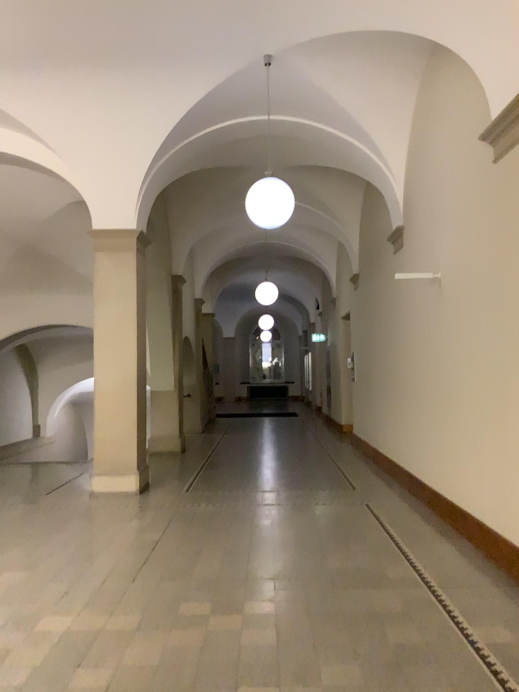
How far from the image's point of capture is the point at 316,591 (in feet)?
12.4

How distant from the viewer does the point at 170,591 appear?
379 centimetres

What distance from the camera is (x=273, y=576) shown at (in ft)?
13.3

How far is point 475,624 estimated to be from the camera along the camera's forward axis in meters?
3.31

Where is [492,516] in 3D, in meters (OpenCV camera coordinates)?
(1.97, 1.50, 4.83)

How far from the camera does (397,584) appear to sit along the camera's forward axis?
154 inches

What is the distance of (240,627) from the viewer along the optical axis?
3.30 m

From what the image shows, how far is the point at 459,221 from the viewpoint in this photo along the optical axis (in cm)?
498

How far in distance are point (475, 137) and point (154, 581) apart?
4.18 m

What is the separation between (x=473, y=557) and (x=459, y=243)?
258 centimetres

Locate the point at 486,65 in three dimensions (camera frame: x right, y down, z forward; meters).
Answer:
(1.64, -1.96, 4.11)

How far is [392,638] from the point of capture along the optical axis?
3.15 m

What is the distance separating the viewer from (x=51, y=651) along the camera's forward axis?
3018mm

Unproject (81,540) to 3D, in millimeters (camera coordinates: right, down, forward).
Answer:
(-1490, 1699, 4820)
